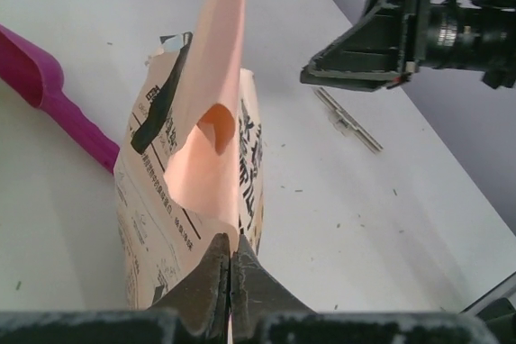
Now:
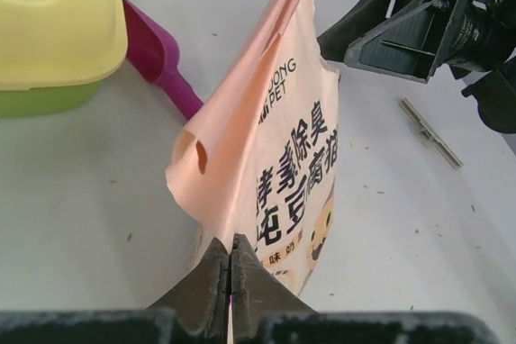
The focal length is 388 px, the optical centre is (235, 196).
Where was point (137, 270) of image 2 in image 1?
hidden
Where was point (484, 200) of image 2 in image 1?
[405, 182]
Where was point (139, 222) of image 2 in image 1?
[30, 267]
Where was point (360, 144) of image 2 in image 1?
[276, 142]
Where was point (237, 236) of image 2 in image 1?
moved
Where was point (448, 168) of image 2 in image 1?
[368, 155]
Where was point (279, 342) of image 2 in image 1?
on the gripper
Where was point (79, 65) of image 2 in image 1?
out of view
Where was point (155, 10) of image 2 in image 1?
[39, 23]
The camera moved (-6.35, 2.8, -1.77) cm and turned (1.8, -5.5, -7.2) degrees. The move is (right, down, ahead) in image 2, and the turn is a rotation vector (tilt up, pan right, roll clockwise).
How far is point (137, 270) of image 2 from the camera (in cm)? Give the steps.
Same point in image 1: hidden, so can't triangulate
Depth ≈ 35.5 cm
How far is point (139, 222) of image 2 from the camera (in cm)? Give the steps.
Same point in image 1: (30, 267)
Lens distortion: small
Without the rotation = (30, 267) rotated by (-1.8, 5.5, 7.2) degrees = (67, 253)
Parallax in x = 67 - 139 = -72 px
Pixels from centre = 67 - 235 = -168 px
Depth = (focal length · move right - pixels from centre · move ahead) / parallax = (388 · (-6.35) - (-168) · (-1.77)) / (-72) = (-2463.8 - 297.36) / (-72) = -2761.16 / (-72) = 38.3 cm
